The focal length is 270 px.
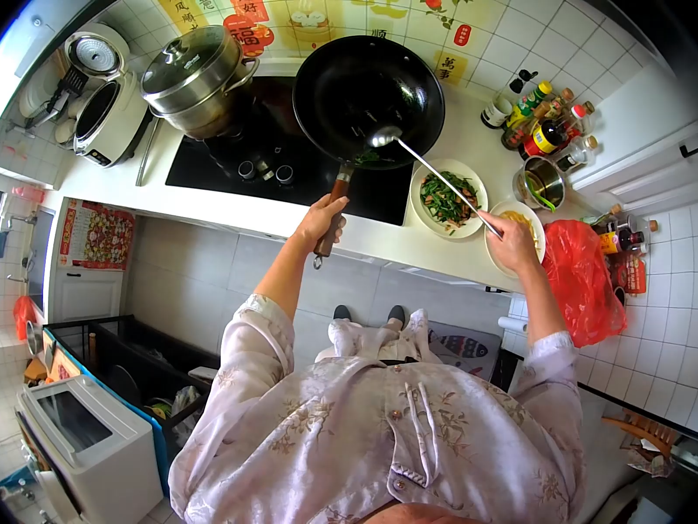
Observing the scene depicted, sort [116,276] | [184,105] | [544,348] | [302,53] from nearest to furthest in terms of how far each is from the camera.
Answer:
[544,348], [184,105], [302,53], [116,276]

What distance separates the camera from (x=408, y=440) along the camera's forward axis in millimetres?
222

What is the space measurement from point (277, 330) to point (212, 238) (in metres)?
1.281

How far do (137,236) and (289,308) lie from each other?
6.138 feet

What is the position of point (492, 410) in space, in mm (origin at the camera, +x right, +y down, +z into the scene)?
(160, 161, 230)

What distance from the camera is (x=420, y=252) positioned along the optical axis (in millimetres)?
645

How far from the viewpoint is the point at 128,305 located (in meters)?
1.498

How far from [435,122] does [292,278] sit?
462 millimetres

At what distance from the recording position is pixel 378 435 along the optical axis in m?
0.231

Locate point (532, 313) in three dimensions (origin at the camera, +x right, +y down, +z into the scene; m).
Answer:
(0.299, 0.081, 0.358)

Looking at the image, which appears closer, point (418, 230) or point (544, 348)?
point (544, 348)

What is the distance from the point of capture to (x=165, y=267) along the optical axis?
150.3cm

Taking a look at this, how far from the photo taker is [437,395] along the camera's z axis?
0.276m

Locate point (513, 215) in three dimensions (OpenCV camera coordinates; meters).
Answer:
(0.449, -0.130, 0.629)

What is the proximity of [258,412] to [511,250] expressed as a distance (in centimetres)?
42.4

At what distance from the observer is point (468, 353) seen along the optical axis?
1318 mm

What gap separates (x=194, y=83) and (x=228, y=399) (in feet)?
2.104

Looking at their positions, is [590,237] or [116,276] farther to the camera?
[116,276]

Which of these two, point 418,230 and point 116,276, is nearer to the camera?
point 418,230

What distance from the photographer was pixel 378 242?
0.653 meters

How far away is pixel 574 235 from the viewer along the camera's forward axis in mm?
534

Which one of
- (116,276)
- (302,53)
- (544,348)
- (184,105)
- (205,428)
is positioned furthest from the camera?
(116,276)

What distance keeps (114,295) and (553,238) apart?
2.263 metres
